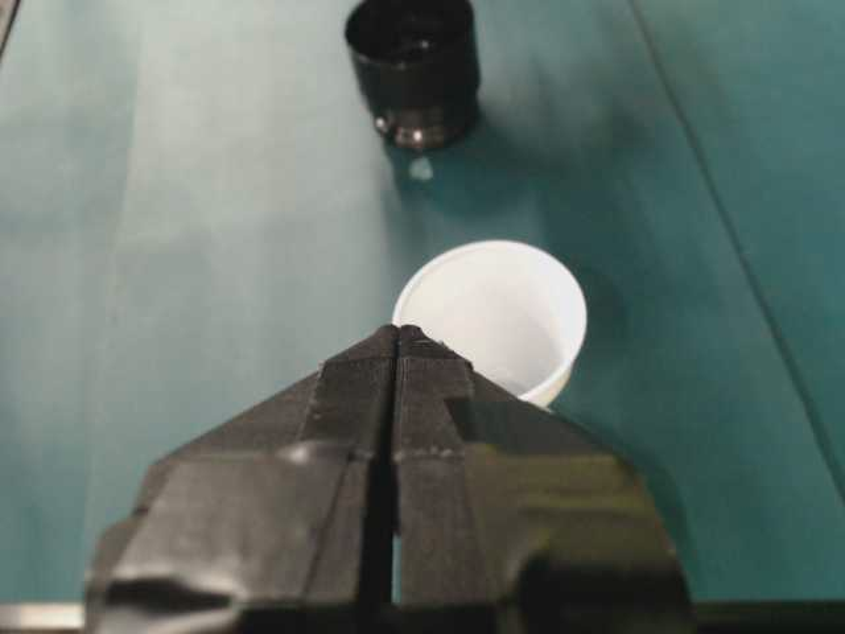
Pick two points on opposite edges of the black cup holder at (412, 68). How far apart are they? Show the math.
True size ~ 7.1 cm
Edge pixels: (357, 75), (479, 75)
Size in the image = 479 - 357 = 122 px
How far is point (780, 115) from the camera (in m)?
0.47
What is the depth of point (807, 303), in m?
0.40
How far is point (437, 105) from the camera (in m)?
0.46
